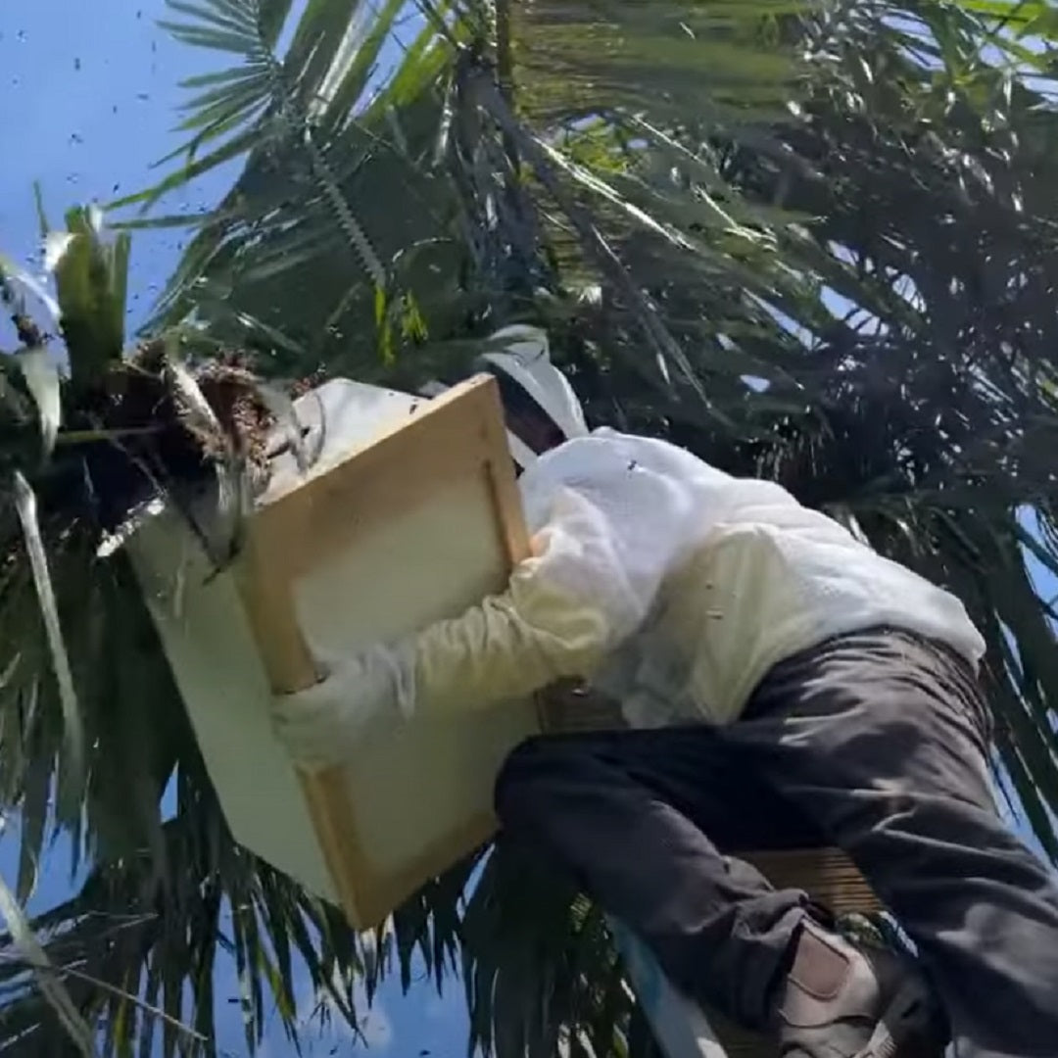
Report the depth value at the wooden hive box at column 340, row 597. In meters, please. 3.07
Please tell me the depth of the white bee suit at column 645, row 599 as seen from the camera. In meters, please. 3.27
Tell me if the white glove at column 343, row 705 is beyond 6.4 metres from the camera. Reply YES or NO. NO
